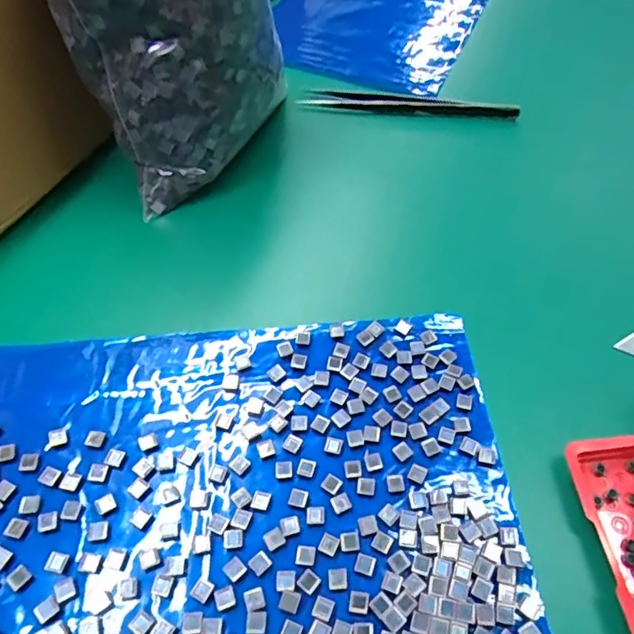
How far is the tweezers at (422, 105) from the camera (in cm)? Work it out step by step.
Edge pixels: (303, 98), (520, 111)
Real span across the view ~ 13.5 cm
Span in pixels = sqrt((520 - 303)**2 + (111 - 98)**2) = 217 px
Focal length ~ 530 px
Distance = focal length * real span / span in pixels = 530 * 13.5 / 217 = 33.0 cm
